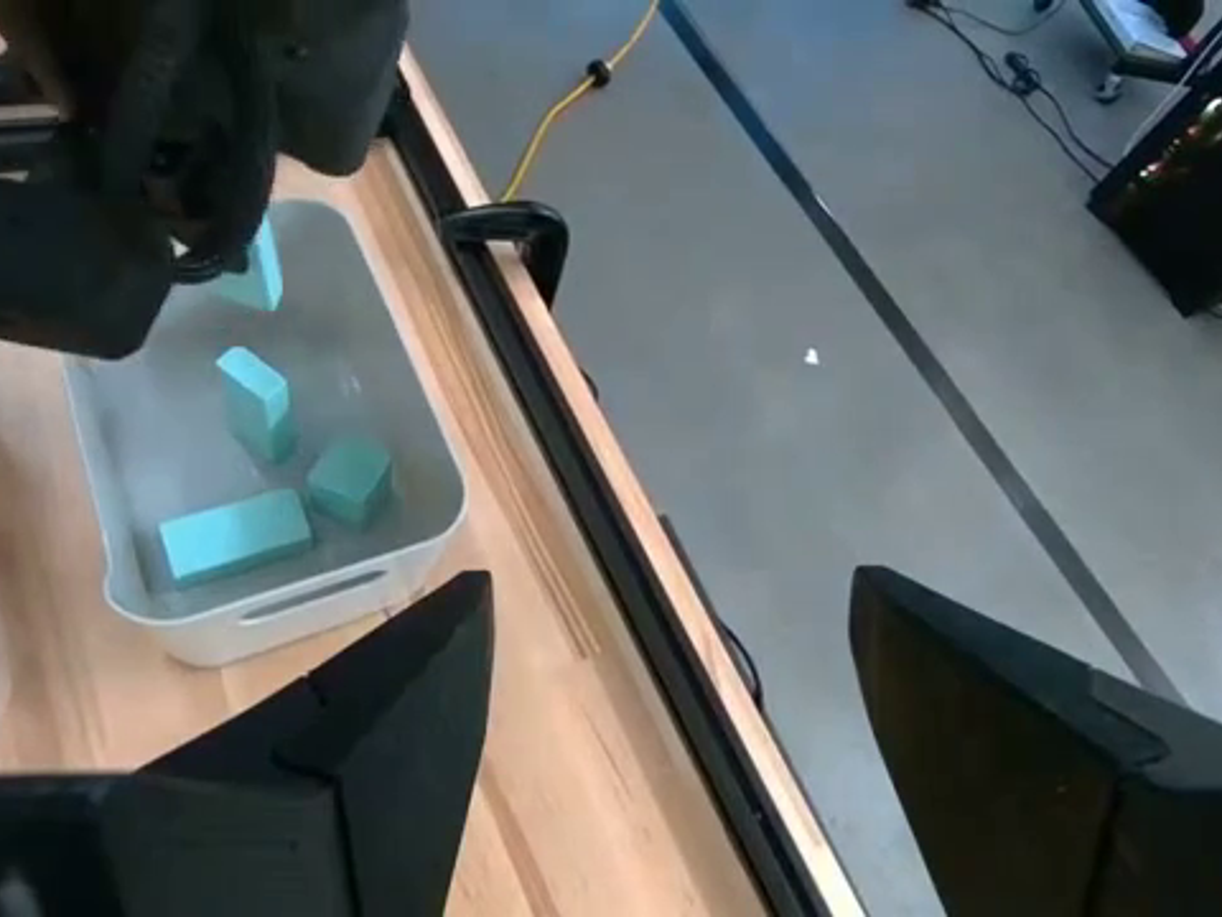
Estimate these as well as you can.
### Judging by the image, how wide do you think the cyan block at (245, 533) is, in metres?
Approximately 0.031 m.

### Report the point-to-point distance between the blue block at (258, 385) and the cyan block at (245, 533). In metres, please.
They're about 0.069 m apart.

